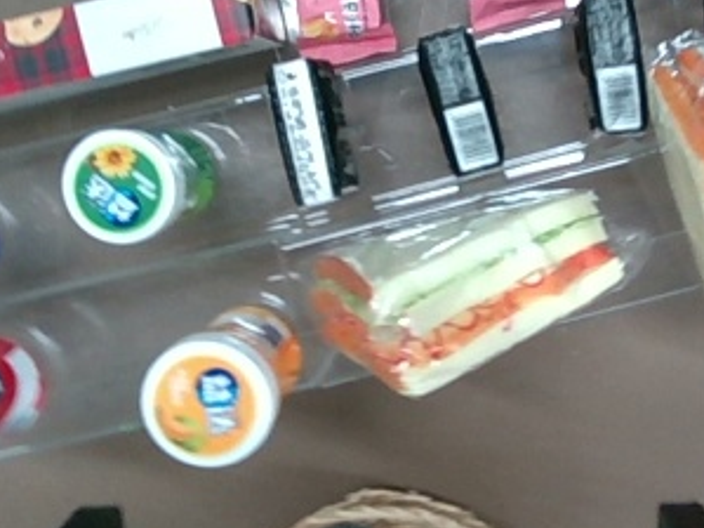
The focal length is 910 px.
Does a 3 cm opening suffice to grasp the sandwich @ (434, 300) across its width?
no
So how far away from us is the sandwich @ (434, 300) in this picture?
Estimated at 37 cm.
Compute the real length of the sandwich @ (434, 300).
I'd guess 15 cm.
